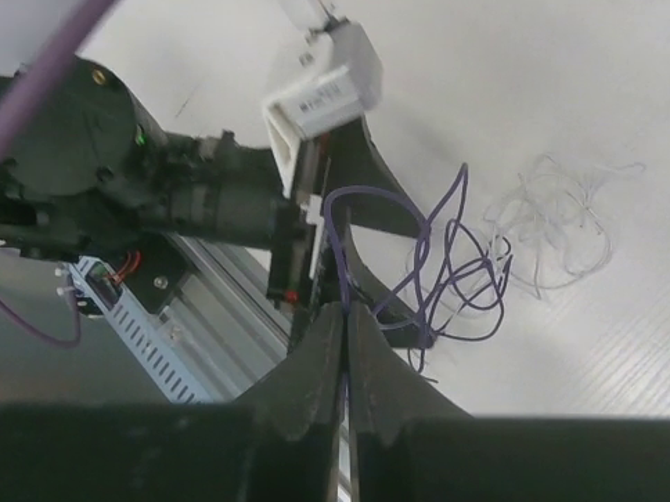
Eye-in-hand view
Which one is less deep in the scene, the surface at (x=486, y=313) or the surface at (x=76, y=217)?
The surface at (x=76, y=217)
Less than 300mm between the lens and the surface at (x=132, y=75)? Answer yes or no.
No
In this picture, how far from the camera is the surface at (x=483, y=54)?
455mm
Could you check which is nearer to the camera, the surface at (x=22, y=239) or the surface at (x=97, y=97)?
The surface at (x=97, y=97)
Judging from the image, how far is the surface at (x=22, y=239) from the surface at (x=132, y=75)?
400mm
How far is the surface at (x=144, y=371) from me, looking through this camera?
557mm
Work out how far the surface at (x=483, y=54) is from the surface at (x=76, y=217).
348mm
Estimate, in the real 3D scene, the distance from the surface at (x=144, y=371) to the surface at (x=486, y=313).
350mm
